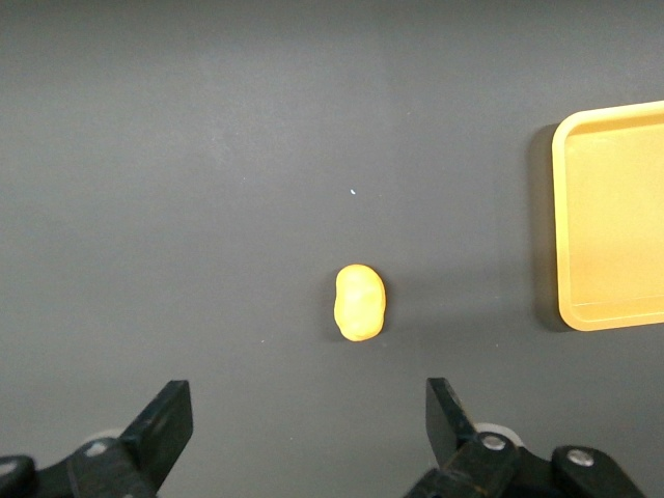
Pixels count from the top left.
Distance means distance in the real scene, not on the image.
What is the Euclidean distance between point (600, 79) and point (205, 296)? Reply in plain English.
Straight line: 0.553 meters.
Estimate how far from the lens point (600, 79) is. Reply in plain English.
Looks like 0.475 meters.
which one is more distant point (410, 469) or point (508, 101)
Reply in plain English.
I think point (410, 469).
Judge whether point (19, 342) lies more than 0.4 meters away from the camera.
yes
